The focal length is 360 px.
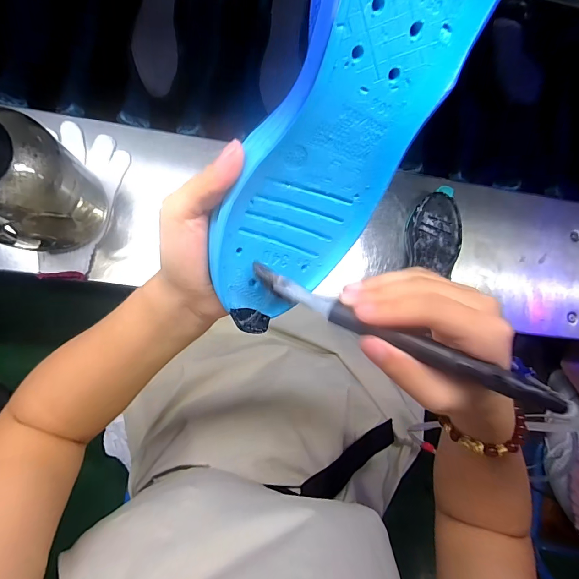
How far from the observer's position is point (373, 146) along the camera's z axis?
201mm

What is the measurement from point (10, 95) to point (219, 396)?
56.4 centimetres

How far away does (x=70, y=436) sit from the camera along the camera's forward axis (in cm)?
27.8

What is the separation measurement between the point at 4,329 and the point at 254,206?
1.468 m

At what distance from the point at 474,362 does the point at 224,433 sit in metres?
0.304

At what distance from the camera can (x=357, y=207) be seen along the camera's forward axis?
8.88 inches

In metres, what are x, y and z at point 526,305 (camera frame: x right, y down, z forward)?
(0.405, 0.028, 0.600)

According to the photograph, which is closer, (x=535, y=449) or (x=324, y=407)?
(x=324, y=407)

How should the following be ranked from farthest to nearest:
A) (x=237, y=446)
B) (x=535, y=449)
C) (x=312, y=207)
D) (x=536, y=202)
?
(x=535, y=449) → (x=536, y=202) → (x=237, y=446) → (x=312, y=207)

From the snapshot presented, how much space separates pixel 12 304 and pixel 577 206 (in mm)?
1643

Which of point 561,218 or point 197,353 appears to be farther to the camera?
point 561,218

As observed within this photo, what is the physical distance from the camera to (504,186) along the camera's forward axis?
0.649 m

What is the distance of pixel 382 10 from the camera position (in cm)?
16.0

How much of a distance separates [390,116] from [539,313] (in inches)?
22.81

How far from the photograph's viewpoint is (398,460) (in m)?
0.528

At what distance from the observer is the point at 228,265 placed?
218 millimetres

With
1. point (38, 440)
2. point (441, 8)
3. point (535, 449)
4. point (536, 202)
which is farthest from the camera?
point (535, 449)

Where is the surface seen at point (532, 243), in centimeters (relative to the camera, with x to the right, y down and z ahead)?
(41.9, -7.9, 60.7)

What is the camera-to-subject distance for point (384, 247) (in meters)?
0.564

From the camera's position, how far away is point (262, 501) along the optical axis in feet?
0.860

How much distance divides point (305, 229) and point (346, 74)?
0.089 metres

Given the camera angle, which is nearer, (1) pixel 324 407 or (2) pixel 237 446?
(2) pixel 237 446

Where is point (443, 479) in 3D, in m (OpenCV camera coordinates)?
(0.144, 0.178, 0.332)
